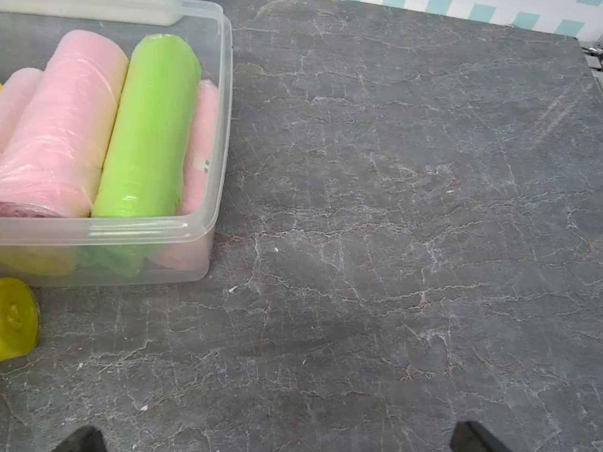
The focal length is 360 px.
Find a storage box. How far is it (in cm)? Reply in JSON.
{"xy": [82, 240], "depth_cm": 19.0}
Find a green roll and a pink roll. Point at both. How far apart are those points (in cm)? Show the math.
Green roll: at (142, 169), depth ~ 21.5 cm
Pink roll: at (43, 182), depth ~ 19.8 cm
Difference in the image plane ~ 5.0 cm
Depth difference = 21.5 - 19.8 = 1.7 cm
Distance = sqrt(difference in the image plane**2 + depth difference**2) = sqrt(5.0**2 + 1.7**2) = 5.3 cm
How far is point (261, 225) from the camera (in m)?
0.306
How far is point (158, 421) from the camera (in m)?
0.232
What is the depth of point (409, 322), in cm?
27.6
